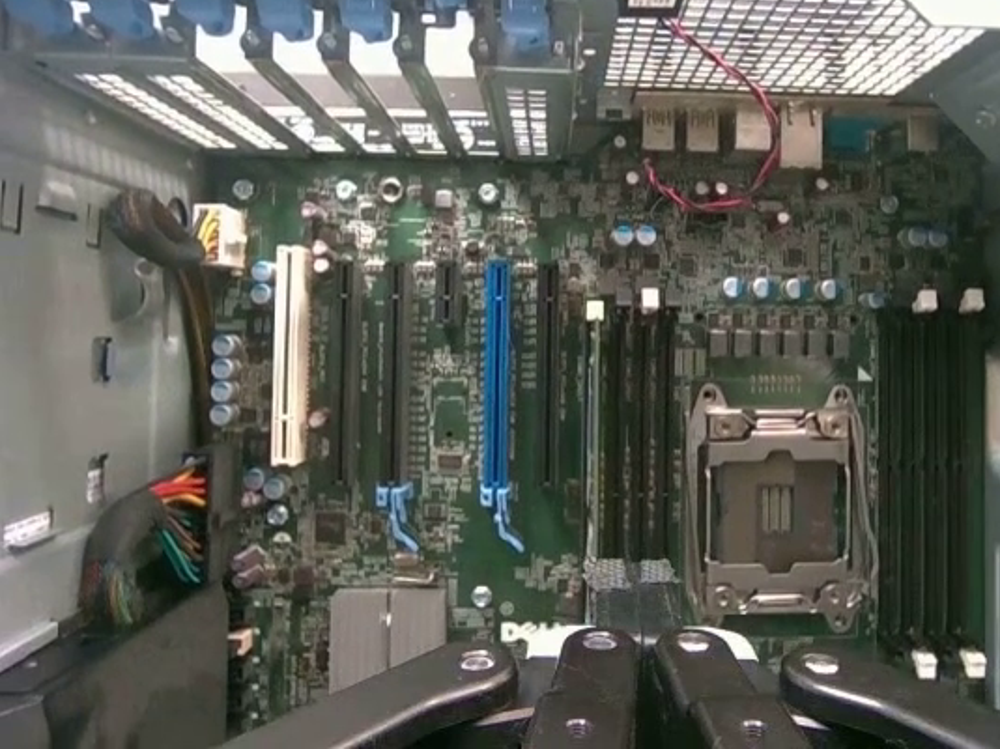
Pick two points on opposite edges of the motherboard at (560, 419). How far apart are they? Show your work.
Physical size ≈ 26.8 cm
Endpoints: (236, 441), (881, 399)
Size in the image = √((881 − 236)² + (441 − 399)²) = 646 px
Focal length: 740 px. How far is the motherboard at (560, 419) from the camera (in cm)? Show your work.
Depth = focal length × physical size / size in the image = 740 × 26.8 / 646 = 30.7 cm
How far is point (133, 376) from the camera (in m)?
0.26
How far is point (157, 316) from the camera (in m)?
0.27
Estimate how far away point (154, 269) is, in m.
0.26
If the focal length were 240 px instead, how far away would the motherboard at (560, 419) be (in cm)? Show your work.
Depth = focal length × physical size / size in the image = 240 × 26.8 / 646 = 10.0 cm
